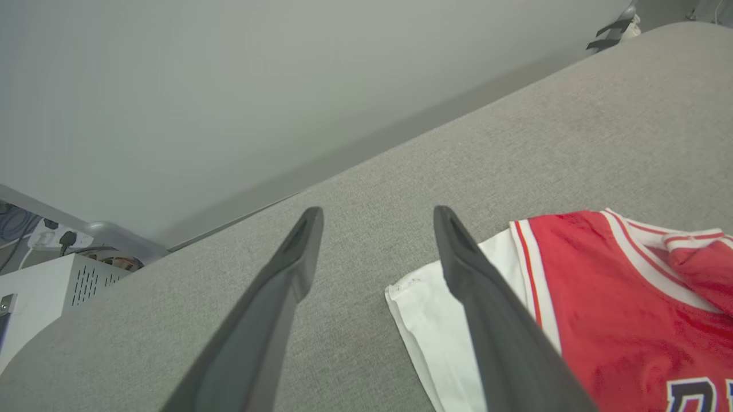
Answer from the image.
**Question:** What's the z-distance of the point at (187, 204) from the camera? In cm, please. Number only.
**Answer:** 52.0

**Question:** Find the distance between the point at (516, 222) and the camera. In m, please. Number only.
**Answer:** 0.242

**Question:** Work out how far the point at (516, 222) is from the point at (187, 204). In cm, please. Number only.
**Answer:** 54.3

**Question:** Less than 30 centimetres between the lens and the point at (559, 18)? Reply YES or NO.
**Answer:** NO

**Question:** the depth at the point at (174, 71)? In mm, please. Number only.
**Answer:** 333

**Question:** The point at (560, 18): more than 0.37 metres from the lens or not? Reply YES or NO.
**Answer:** YES

